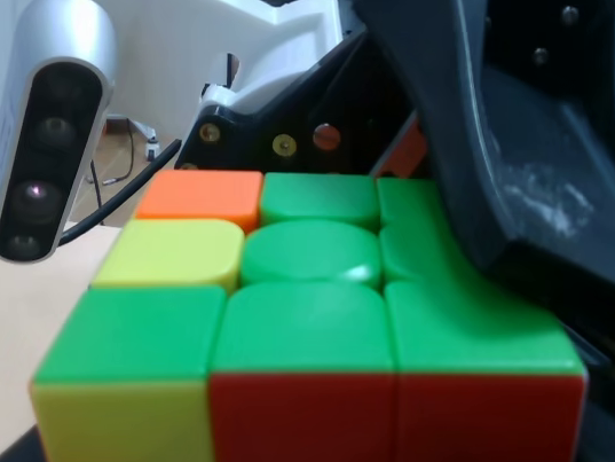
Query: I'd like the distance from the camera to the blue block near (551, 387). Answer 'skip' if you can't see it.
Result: skip
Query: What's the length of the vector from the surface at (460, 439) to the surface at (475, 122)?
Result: Around 38 mm.
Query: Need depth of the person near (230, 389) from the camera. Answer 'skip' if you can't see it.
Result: skip
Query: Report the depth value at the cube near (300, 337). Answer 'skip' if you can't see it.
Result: The camera is 71 mm from the cube near (300, 337).
